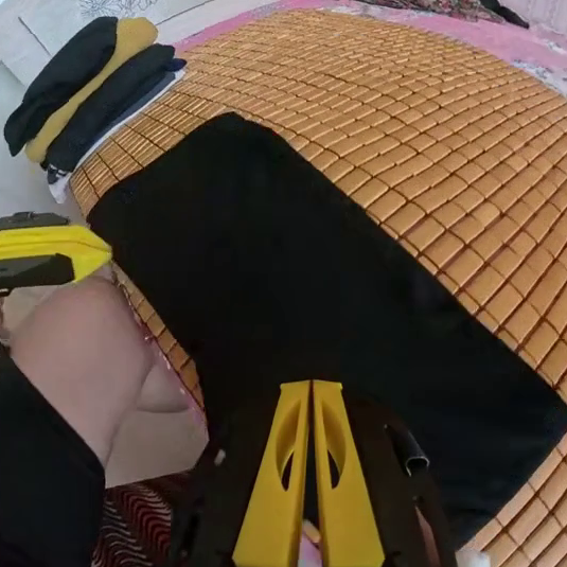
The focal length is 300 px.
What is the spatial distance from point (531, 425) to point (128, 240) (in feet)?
1.777

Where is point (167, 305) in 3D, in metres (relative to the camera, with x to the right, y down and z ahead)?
(-0.136, 0.020, 0.342)

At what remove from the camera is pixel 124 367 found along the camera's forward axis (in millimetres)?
374

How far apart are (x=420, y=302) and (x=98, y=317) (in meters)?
0.388

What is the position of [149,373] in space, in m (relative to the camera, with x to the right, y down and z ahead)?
(-0.216, 0.131, 0.435)

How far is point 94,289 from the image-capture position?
1.216ft

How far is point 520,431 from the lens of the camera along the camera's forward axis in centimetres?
19.2

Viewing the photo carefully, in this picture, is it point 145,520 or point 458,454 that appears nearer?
point 458,454

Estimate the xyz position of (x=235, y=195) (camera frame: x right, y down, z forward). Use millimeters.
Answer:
(-62, -118, 398)

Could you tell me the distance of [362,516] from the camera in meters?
0.052

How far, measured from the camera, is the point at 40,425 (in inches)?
9.77

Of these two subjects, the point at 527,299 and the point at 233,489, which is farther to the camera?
the point at 527,299

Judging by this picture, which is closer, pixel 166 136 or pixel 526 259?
pixel 526 259

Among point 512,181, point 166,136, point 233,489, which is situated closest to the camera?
point 233,489

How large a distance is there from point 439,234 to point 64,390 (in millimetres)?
470

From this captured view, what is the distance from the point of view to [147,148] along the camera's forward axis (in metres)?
0.540

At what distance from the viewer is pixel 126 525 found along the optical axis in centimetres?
33.3

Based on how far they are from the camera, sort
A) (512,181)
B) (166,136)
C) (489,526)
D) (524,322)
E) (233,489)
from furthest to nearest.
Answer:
(166,136), (512,181), (524,322), (489,526), (233,489)

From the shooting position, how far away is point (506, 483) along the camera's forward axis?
0.563ft

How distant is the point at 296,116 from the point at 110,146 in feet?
1.399

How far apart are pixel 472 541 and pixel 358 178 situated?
41.2cm

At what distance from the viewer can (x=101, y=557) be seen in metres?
0.250

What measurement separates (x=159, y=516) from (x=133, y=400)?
0.738ft
